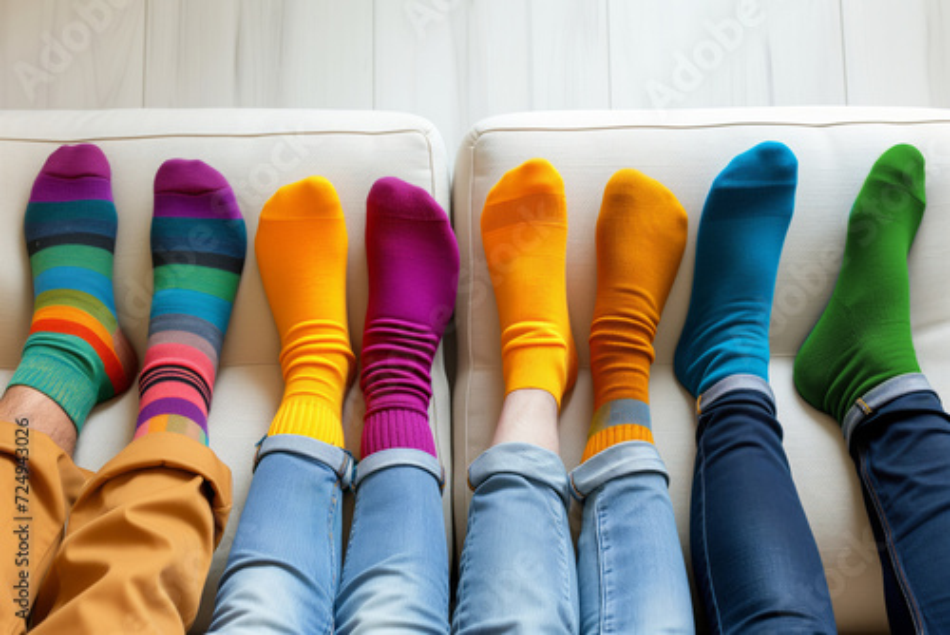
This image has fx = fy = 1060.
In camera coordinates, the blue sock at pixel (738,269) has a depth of one hundred one centimetres.
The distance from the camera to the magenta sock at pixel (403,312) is one hundred one centimetres.
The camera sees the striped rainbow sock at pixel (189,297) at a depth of one hundred one centimetres.
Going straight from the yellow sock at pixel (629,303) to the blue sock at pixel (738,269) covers eleven centimetres.
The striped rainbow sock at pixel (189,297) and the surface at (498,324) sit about thirty centimetres from each other.
